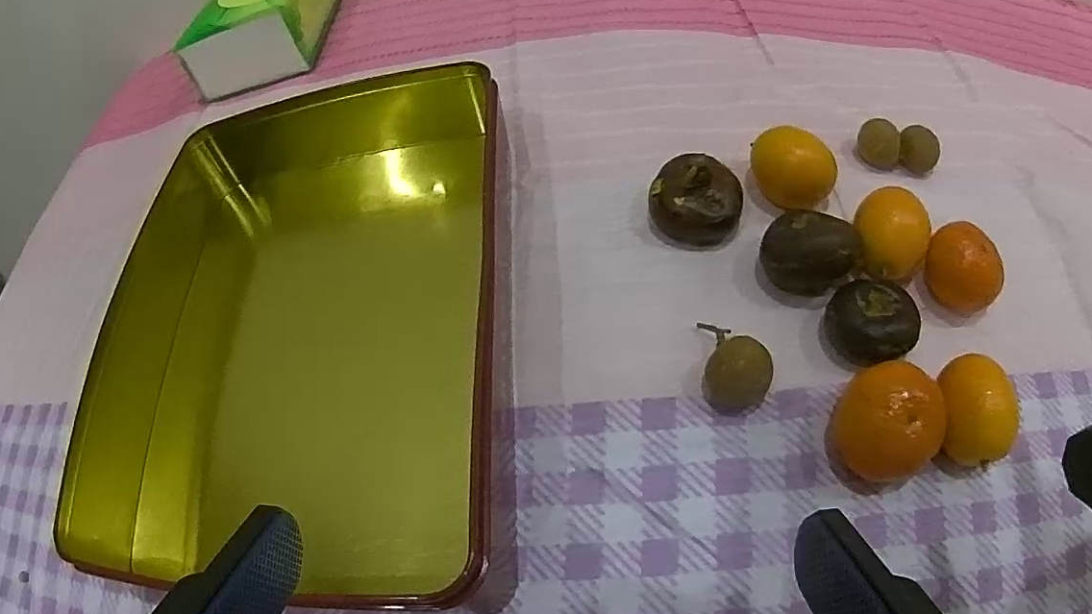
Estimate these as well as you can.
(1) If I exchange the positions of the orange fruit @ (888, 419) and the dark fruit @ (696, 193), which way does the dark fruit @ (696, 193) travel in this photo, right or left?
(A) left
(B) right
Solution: B
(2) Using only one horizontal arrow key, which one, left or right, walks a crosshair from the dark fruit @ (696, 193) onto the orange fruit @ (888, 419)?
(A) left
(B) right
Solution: B
